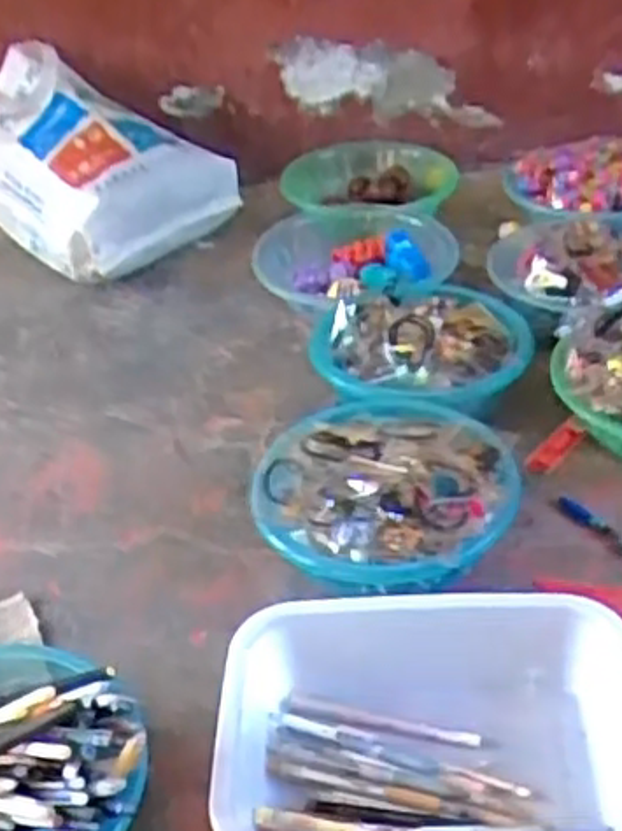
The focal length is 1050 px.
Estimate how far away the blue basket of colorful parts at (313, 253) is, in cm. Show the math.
Opposite edges: (251, 260), (459, 262)
True span: about 25.4 cm
Span in the image = sqrt((459 - 251)^2 + (262 - 260)^2) = 208 px
Distance = focal length * true span / span in the image = 1050 * 25.4 / 208 = 128.2 cm
